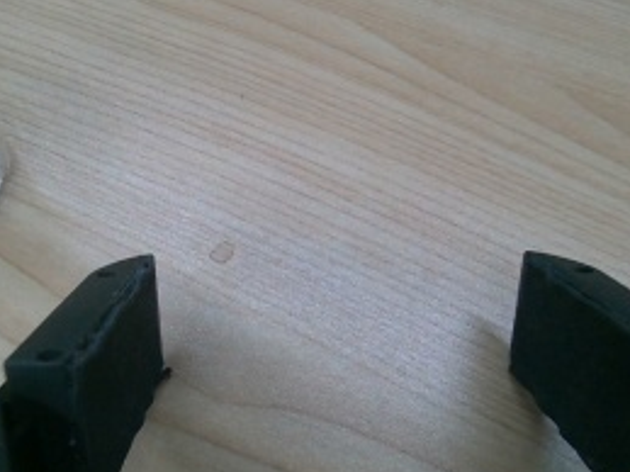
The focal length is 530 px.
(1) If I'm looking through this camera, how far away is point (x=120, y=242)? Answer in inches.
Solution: 4.6 in
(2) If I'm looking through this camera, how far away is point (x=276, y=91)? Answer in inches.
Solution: 5.6 in
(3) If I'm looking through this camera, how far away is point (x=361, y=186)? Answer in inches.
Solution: 5.0 in
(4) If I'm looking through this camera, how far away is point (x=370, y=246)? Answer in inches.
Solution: 4.6 in
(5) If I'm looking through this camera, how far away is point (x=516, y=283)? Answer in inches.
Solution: 4.5 in
